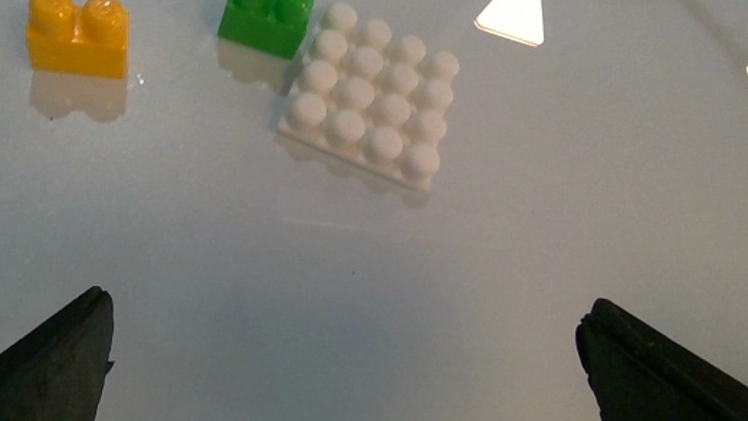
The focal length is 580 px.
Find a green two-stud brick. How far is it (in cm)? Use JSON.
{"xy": [266, 19], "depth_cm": 41.8}
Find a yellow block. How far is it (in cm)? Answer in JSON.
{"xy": [71, 39], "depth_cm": 36.4}
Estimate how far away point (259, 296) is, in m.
0.38
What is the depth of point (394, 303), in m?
0.40
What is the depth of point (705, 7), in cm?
68.0
